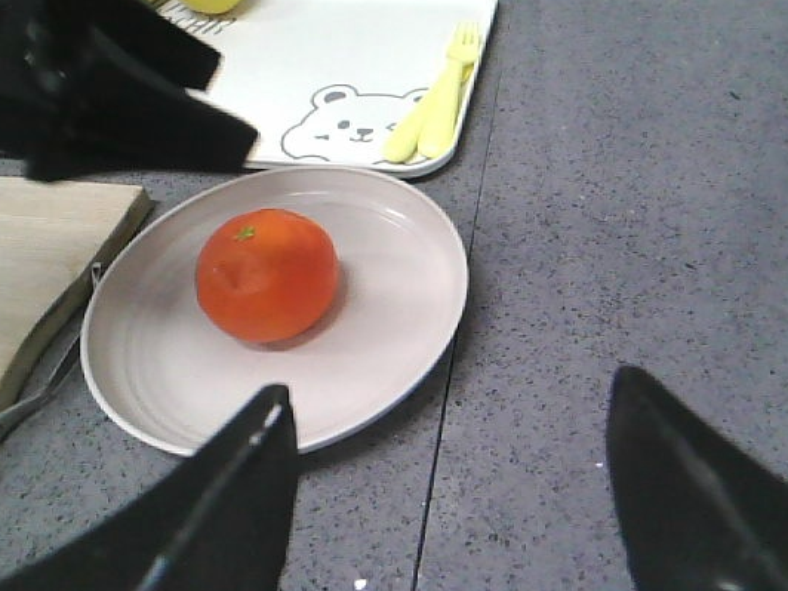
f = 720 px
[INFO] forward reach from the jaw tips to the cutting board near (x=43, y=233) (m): 0.323
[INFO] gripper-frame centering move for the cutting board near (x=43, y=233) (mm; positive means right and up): -247, -87
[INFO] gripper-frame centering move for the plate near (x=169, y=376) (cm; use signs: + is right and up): -14.1, -12.6
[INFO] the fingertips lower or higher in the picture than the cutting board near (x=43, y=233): lower
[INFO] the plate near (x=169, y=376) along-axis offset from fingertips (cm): 22.1
